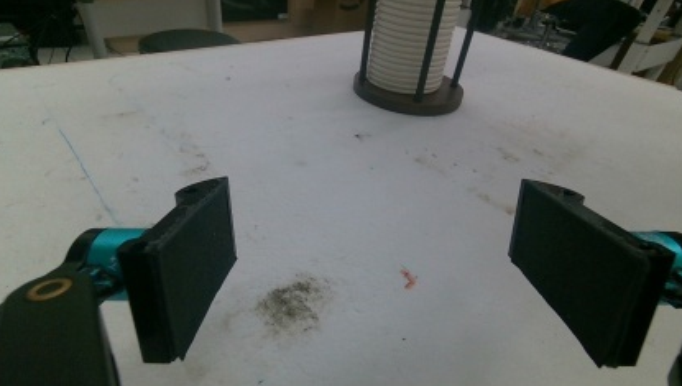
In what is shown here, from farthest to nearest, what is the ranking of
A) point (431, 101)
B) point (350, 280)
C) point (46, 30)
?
point (46, 30) > point (431, 101) > point (350, 280)

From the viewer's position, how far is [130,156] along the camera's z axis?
220mm

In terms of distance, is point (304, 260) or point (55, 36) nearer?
point (304, 260)

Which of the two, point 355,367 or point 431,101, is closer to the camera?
point 355,367

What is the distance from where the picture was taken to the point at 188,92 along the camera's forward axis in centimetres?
30.8

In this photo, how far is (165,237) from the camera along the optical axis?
68mm

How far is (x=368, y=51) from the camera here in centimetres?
33.3

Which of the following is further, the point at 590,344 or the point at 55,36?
the point at 55,36

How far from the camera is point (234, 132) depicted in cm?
26.0

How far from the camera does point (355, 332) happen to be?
0.459 feet

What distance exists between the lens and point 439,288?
0.163 m

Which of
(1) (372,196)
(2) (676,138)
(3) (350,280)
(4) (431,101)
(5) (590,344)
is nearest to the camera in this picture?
(5) (590,344)

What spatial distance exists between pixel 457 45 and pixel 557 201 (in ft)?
1.844

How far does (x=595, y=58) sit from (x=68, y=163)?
3.480 metres

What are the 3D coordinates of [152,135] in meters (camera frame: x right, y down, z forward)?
(-0.130, -0.039, 0.243)

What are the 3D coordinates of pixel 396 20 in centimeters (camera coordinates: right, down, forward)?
(4.7, -14.4, 29.7)

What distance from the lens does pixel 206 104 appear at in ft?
0.957

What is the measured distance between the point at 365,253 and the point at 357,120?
151 millimetres

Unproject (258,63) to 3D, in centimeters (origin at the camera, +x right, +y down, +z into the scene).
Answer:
(-9.0, -14.2, 38.8)

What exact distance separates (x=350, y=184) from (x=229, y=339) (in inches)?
4.64

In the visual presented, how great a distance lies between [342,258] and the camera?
0.562ft

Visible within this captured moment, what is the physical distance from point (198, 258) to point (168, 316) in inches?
0.61

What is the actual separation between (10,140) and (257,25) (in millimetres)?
2727
